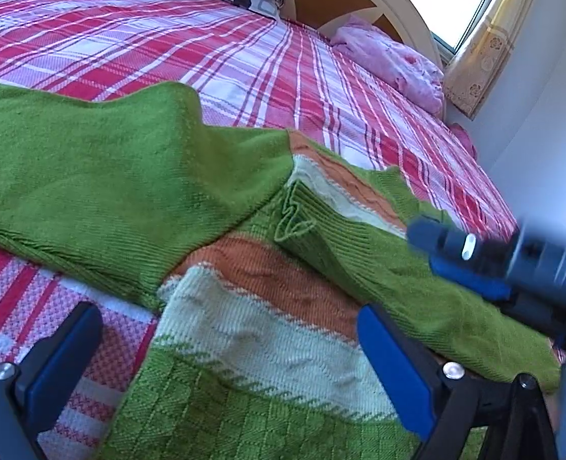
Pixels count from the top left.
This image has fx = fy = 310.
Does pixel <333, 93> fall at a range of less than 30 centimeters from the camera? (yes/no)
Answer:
no
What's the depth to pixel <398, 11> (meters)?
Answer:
1.270 meters
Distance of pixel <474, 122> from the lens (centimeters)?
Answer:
167.2 centimeters
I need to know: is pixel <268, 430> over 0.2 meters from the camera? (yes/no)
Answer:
no
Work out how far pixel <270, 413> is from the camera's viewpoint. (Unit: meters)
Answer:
0.103 meters
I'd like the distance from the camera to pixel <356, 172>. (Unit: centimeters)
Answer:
27.9 centimeters
